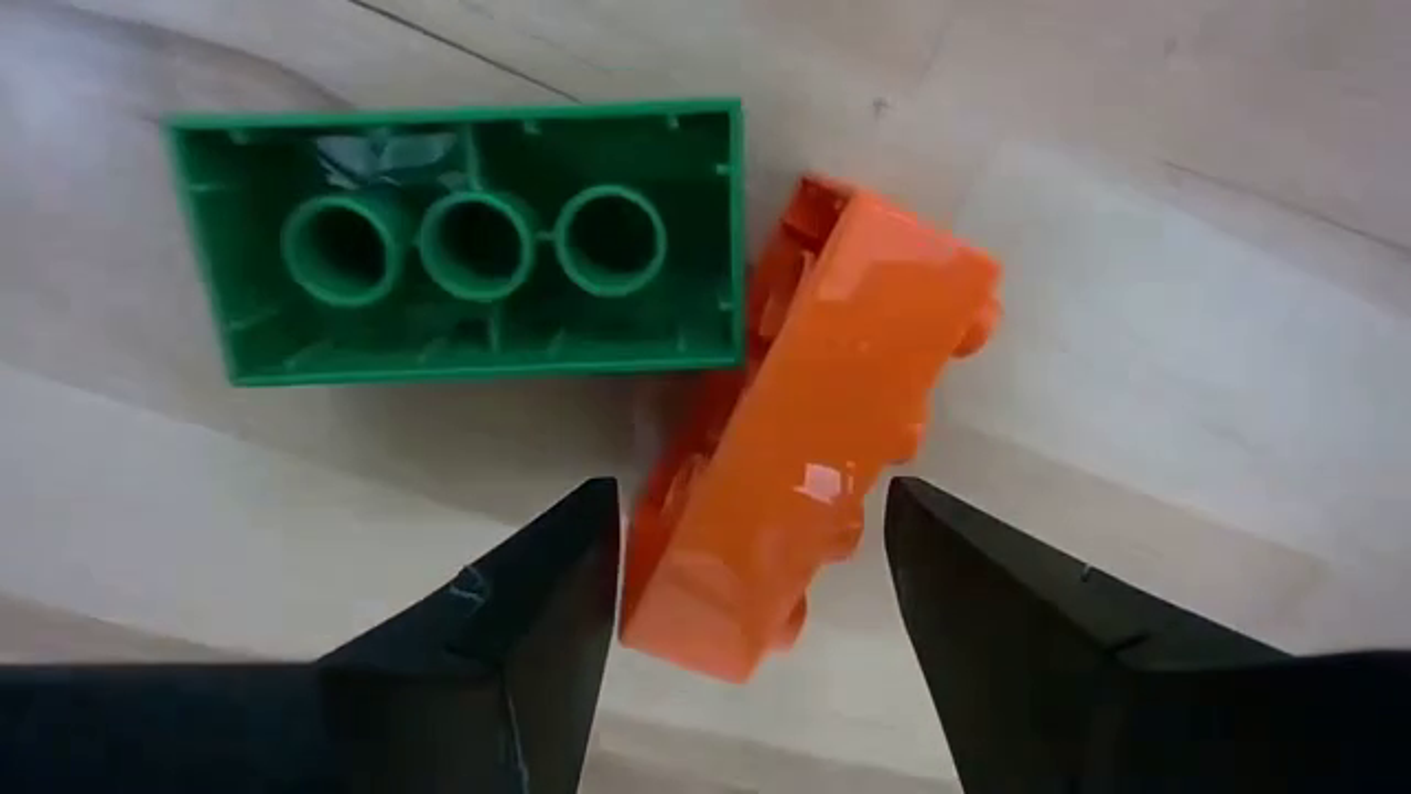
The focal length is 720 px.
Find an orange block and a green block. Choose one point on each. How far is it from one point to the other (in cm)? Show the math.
Orange block: pixel (874, 305), depth: about 8.5 cm
Green block: pixel (464, 241), depth: about 9.7 cm
Offset in the image plane: about 5.4 cm
Depth offset = 9.7 - 8.5 = 1.2 cm
Straight-line distance = sqrt(offset in the image plane^2 + depth offset^2) = sqrt(5.4^2 + 1.2^2) = 5.5 cm
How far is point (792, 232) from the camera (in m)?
0.101
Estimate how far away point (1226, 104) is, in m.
0.109
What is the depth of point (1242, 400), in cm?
12.6
